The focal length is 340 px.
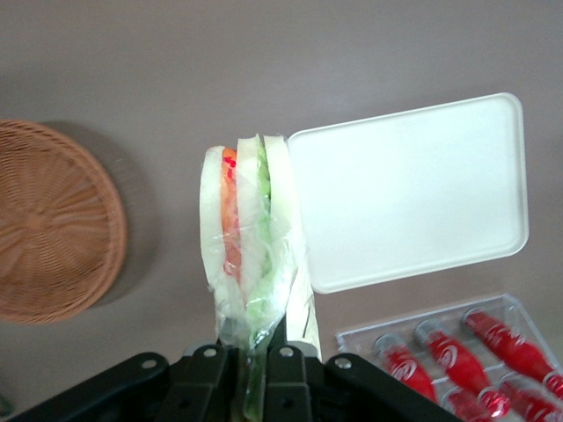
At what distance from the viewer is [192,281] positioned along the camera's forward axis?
560mm

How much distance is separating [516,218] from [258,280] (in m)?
0.582

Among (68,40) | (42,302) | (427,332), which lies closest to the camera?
(68,40)

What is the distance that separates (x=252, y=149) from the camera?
0.195 metres

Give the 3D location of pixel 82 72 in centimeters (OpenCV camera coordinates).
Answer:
(-29.4, -20.9, 49.4)

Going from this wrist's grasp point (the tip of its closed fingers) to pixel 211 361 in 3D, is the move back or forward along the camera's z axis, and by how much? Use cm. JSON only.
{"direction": "back", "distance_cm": 5.3}

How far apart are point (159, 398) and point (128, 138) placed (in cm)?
48.5

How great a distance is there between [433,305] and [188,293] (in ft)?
1.371

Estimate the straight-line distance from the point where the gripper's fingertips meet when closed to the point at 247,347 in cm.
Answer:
3.1

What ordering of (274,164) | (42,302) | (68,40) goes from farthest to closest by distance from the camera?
(42,302), (68,40), (274,164)

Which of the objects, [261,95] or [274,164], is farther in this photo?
[261,95]

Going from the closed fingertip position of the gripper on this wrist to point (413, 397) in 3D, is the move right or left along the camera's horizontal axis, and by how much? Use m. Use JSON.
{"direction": "right", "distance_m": 0.047}

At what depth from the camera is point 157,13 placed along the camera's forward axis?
1.594ft

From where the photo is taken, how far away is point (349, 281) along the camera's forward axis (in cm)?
57.1

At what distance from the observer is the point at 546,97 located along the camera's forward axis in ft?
1.749

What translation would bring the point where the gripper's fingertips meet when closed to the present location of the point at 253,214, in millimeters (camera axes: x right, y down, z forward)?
(-2, -53, 2)

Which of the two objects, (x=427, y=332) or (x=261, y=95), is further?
(x=427, y=332)

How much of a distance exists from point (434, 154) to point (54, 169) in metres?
0.580

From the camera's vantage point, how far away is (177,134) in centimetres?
51.6

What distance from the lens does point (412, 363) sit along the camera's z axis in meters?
0.519

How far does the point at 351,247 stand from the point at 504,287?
11.17 inches

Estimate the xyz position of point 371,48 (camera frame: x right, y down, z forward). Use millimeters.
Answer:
(131, -250, 508)

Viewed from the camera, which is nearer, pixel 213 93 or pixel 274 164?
pixel 274 164

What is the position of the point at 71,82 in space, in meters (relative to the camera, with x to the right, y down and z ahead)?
(-0.310, -0.195, 0.496)

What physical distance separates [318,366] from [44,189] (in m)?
0.545

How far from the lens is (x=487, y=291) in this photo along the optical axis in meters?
0.589

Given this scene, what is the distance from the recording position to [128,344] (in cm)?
57.4
